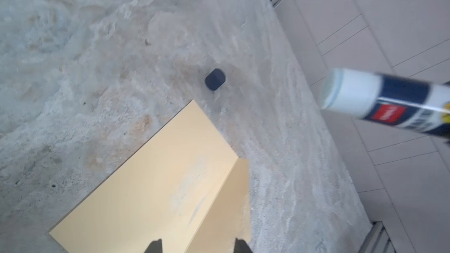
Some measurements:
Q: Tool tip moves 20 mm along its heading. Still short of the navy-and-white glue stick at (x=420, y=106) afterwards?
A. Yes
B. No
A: A
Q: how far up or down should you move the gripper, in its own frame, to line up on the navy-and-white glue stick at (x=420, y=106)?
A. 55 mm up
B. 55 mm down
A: A
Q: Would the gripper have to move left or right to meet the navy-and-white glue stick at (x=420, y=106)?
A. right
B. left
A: A
